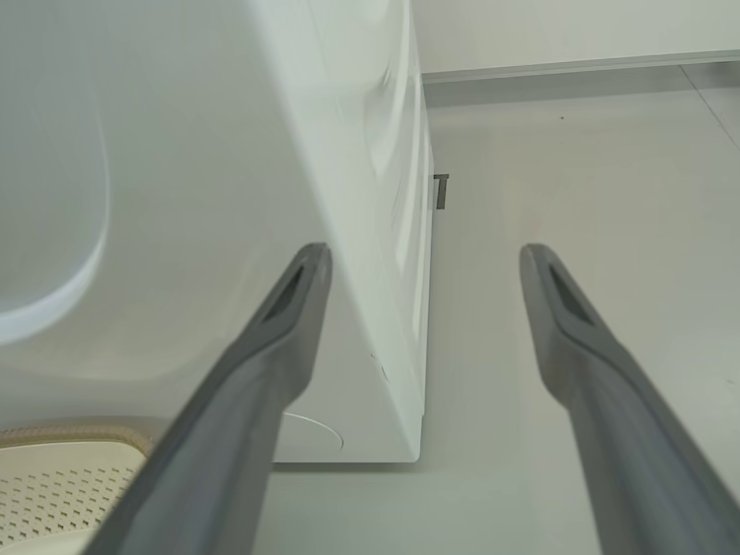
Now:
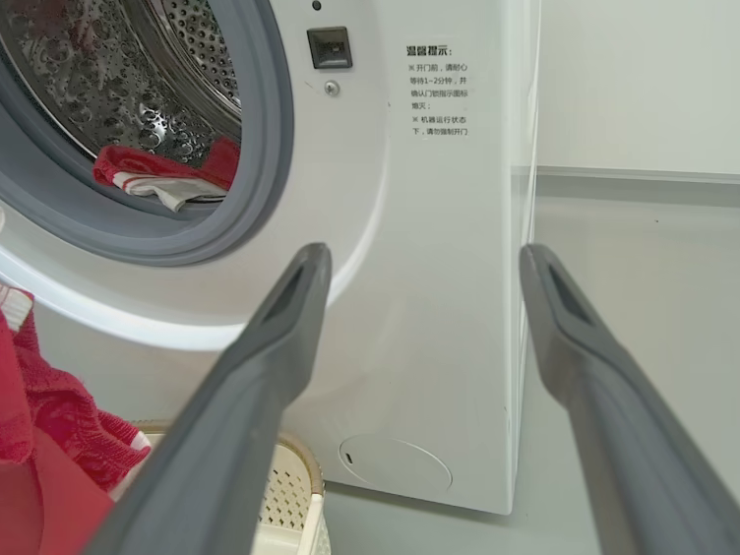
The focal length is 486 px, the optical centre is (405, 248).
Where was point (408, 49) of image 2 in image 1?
out of view
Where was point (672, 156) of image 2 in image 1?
[568, 44]
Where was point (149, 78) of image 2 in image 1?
out of view
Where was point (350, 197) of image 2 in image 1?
[69, 102]
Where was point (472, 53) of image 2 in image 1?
out of view
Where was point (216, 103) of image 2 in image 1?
hidden
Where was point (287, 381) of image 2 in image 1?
on the gripper
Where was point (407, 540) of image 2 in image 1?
[310, 512]
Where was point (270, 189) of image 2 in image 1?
out of view
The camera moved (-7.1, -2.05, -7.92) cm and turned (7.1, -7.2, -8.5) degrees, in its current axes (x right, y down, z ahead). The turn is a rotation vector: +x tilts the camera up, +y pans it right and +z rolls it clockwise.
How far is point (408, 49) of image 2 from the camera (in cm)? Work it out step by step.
Match in image 1: out of view, so can't triangulate
Estimated depth ≈ 22.5 cm
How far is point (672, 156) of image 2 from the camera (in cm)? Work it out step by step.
Match in image 1: (568, 44)
Lens distortion: small
Corrected for the turn = (568, 44) rotated by (-7.1, 7.2, 8.5) degrees = (656, 133)
Disparity in y = 133 - 156 = -23 px
Pixels from centre = 133 - 248 = -115 px
Depth = (focal length · move down - pixels from centre · move ahead) / disparity = (486 · (-2.05) - (-115) · (-7.92)) / (-23) = (-996.3 - 910.8) / (-23) = -1907.1 / (-23) = 82.9 cm
